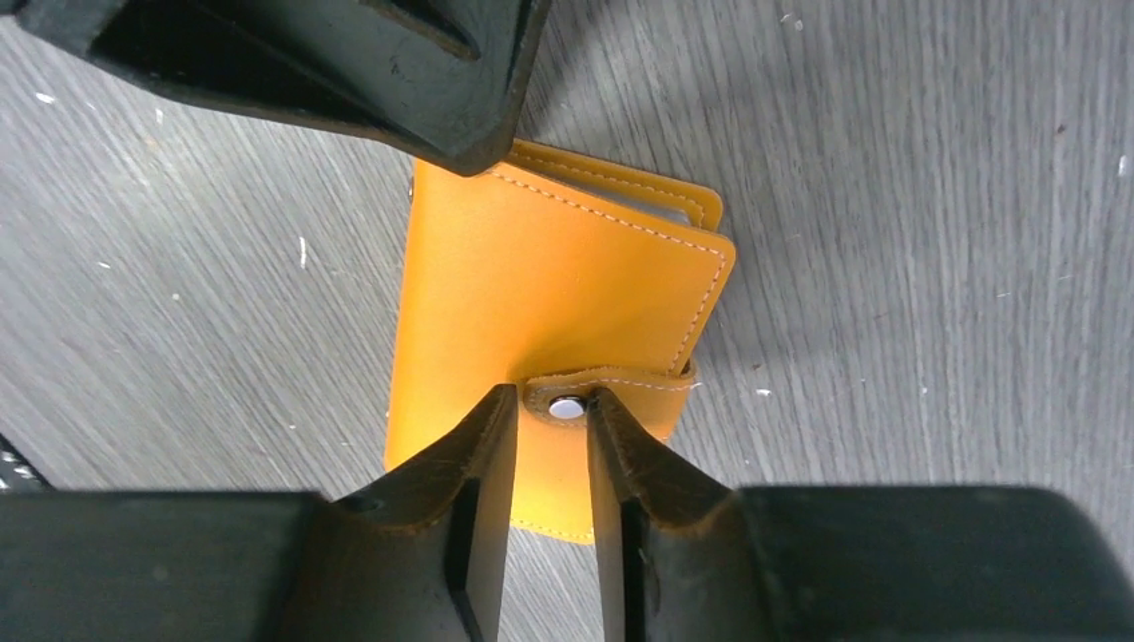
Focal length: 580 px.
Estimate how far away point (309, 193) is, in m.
0.15
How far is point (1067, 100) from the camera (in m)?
0.12
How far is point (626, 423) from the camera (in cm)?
11.4
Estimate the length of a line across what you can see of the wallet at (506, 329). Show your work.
Actual size ≈ 7.6 cm
Opposite edges: (402, 302), (694, 379)
Apparent size = √((694 - 402)² + (379 - 302)²) = 302 px
